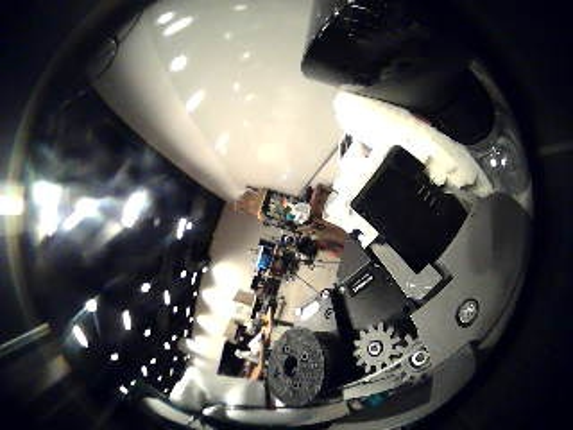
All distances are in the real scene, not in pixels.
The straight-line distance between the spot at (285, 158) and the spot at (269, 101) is 0.6 metres.
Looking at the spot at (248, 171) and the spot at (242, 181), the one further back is the spot at (242, 181).
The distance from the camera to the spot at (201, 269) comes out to 4.8 metres.
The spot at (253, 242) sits 5.6 metres from the camera.
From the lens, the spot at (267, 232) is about 5.8 metres away.
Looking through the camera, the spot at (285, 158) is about 1.3 metres away.
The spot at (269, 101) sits 0.7 metres from the camera.
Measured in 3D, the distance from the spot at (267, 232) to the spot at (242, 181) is 3.6 metres.
